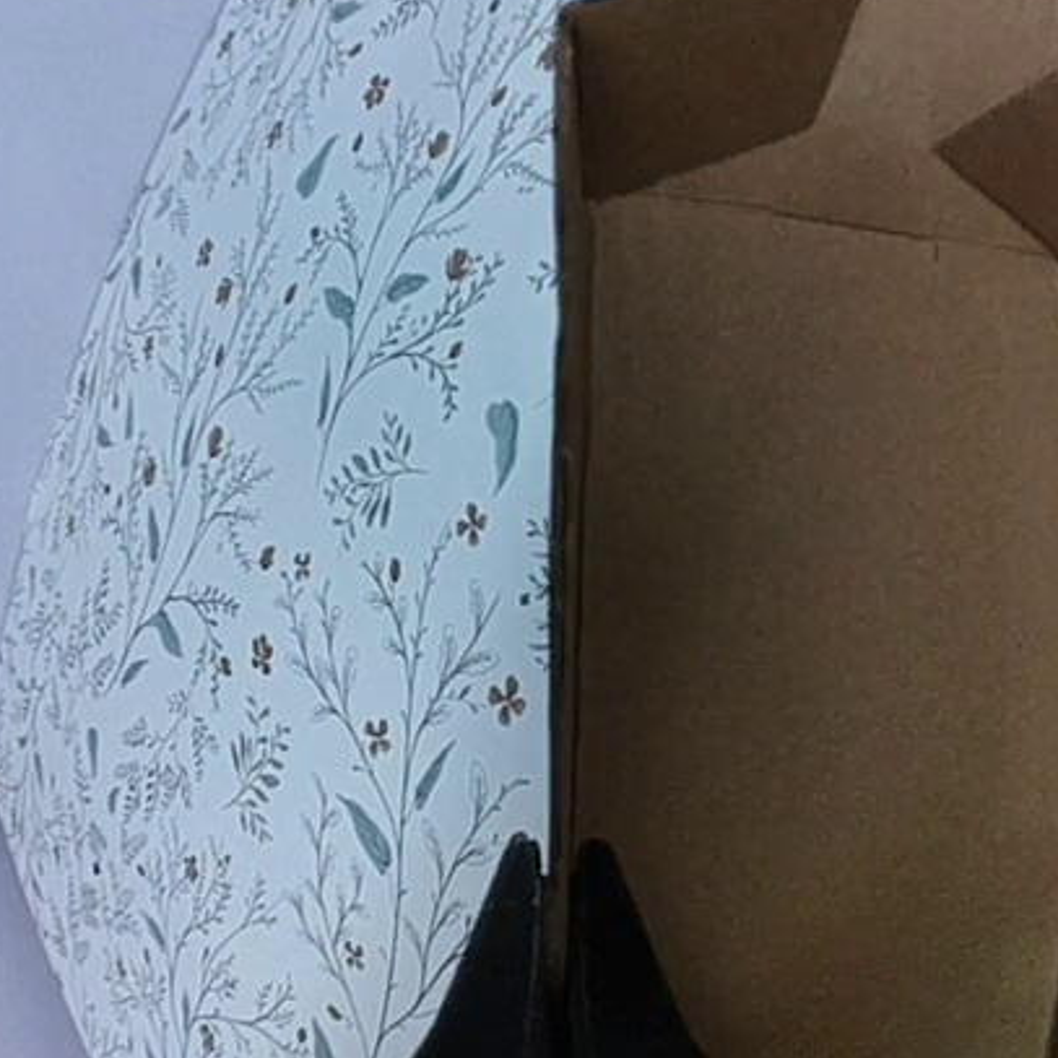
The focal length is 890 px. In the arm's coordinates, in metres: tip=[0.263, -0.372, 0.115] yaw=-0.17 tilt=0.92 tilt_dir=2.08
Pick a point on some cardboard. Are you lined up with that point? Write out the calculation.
Cardboard: pixel (976, 505)
Going straight down, the gripper lands at: (714, 829)
Offset right in the picture: about 0.032 m
Offset up in the picture: about 0.048 m
Picture right, in the arm's axes = (cos(yaw), sin(yaw)) = (cos(-0.17), sin(-0.17)) = (0.986, -0.169)
Picture up, in the arm's axes = (-sin(yaw), cos(yaw)) = (0.169, 0.986)
Move = offset right * picture right + offset up * picture up = 0.032 * (0.986, -0.169) + 0.048 * (0.169, 0.986) = (0.040, 0.042) m
Target = tip + move = (0.263, -0.372) + (0.040, 0.042) = (0.303, -0.330) m
Distance to move = sqrt(0.040^2 + 0.042^2) = 0.058 m
Lined up (within 0.02 m)? 0.058 >= 0.02, so no
